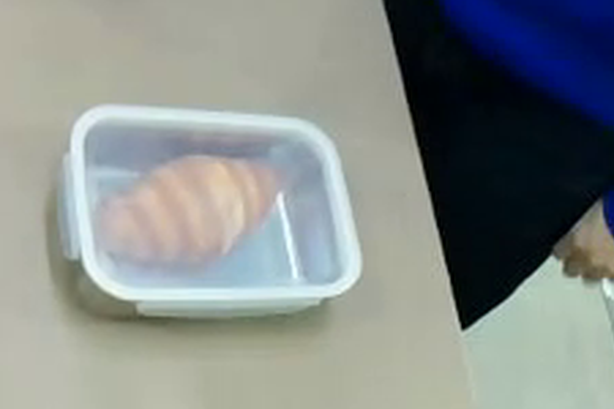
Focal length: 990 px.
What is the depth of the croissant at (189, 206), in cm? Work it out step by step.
Real size ≈ 7.2 cm
Edge pixels: (189, 156), (189, 265)
Apparent size = 265 − 156 = 109 px
Depth = focal length × real size ÷ apparent size = 990 × 7.2 ÷ 109 = 65.4 cm
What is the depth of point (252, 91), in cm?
74.9
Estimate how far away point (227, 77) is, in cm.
74.3
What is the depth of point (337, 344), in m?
0.693
